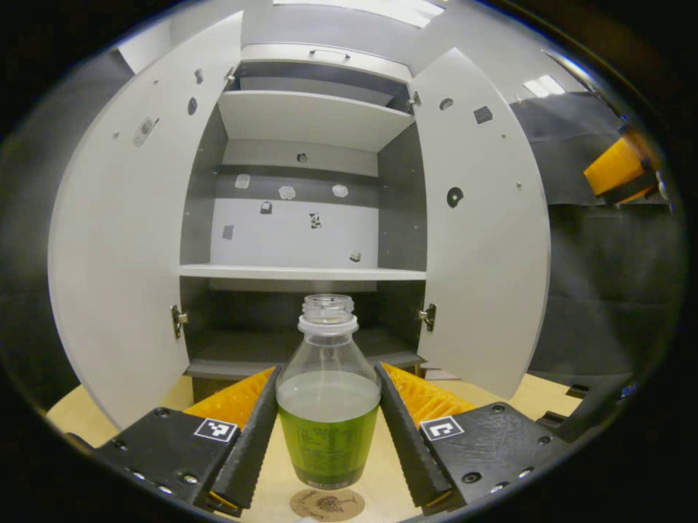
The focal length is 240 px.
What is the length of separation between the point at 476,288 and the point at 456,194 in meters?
0.186

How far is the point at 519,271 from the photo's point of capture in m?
0.247

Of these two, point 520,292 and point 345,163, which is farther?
point 345,163

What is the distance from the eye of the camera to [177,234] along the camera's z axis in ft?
0.937

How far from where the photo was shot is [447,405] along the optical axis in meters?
0.084

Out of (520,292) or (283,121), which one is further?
(283,121)

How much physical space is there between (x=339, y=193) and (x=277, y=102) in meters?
0.349

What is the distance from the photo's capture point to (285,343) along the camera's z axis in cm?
48.3

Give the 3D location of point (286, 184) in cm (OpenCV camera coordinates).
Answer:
(-17.4, -25.1, 61.1)

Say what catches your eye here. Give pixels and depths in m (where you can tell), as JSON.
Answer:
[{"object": "wooden table", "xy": [172, 396]}, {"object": "clear uncapped bottle", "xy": [328, 392]}, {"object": "white cabinet", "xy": [303, 218], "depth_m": 0.630}, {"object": "round brown coaster", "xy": [326, 503]}]

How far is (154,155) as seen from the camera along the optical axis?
0.173 metres

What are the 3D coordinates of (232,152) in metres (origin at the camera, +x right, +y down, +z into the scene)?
(-0.337, -0.370, 0.552)

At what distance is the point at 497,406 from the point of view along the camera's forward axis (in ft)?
0.225

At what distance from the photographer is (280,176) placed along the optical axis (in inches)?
23.80

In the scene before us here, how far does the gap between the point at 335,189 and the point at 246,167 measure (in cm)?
27.3

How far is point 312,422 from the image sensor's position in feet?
0.281

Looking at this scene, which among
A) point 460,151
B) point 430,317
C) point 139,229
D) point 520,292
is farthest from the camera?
point 430,317

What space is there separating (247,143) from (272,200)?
23.1cm
